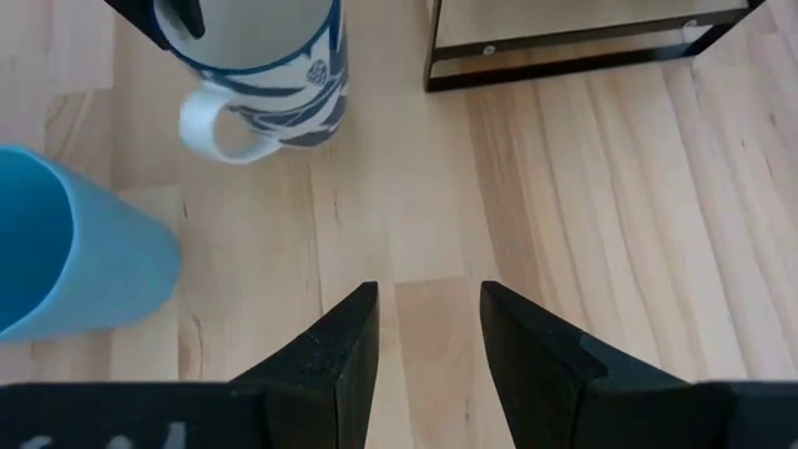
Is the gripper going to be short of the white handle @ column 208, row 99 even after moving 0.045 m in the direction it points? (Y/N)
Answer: Y
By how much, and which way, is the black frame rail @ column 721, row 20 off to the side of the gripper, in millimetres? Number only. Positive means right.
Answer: 193
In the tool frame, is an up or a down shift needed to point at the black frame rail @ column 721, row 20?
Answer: up
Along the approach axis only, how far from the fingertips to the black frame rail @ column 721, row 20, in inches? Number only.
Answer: 7.3
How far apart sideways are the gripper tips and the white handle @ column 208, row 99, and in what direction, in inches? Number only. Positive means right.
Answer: -3.8
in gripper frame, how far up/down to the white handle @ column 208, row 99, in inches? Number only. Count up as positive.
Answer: 1.8
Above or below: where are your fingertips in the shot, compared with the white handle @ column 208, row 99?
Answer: below
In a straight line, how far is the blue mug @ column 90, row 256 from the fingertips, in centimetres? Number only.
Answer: 15.9
